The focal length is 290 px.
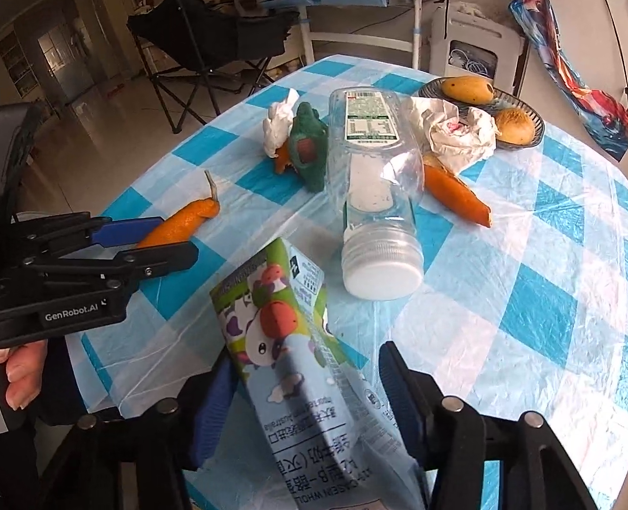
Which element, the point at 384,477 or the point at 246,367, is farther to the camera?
the point at 246,367

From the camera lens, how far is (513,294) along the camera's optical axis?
0.15m

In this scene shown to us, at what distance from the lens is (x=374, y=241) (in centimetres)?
12.7

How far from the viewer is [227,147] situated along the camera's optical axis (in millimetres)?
264

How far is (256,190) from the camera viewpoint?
8.60 inches

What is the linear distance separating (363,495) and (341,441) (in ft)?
0.07

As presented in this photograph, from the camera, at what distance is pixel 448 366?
12.8cm

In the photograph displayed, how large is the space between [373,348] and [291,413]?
7.0 cm

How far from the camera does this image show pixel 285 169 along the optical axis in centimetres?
23.0

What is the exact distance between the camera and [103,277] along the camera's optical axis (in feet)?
0.37

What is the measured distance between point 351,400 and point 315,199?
0.479ft

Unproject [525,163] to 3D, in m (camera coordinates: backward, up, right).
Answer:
(-0.216, 0.094, 0.204)

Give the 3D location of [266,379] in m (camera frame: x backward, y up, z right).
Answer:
(-0.089, -0.041, -0.016)

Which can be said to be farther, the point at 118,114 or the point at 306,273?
the point at 118,114

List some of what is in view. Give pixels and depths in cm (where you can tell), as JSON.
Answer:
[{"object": "empty plastic bottle", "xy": [371, 188], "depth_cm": 14.5}, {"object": "fruit dish", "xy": [505, 105]}, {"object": "milk carton", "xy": [301, 376], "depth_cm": 8.5}, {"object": "carrot", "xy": [456, 193], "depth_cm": 17.7}]

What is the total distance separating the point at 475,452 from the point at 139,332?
18.5 cm

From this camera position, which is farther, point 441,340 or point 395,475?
point 441,340

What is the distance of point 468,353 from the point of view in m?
0.13
